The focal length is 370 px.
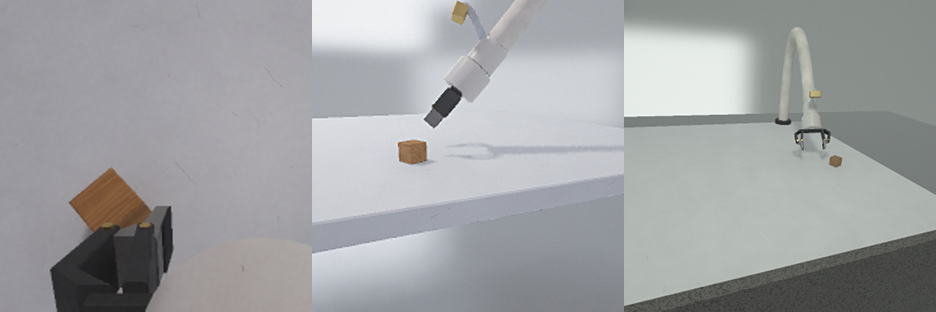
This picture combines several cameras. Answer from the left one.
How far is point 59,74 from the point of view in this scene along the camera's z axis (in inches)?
12.52

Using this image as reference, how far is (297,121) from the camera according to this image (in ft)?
0.805

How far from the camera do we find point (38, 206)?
26.6 centimetres

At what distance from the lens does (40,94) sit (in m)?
0.313

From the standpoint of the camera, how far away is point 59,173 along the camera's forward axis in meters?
0.275

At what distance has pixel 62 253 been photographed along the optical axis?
0.246 m

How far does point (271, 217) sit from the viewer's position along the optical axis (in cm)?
22.0
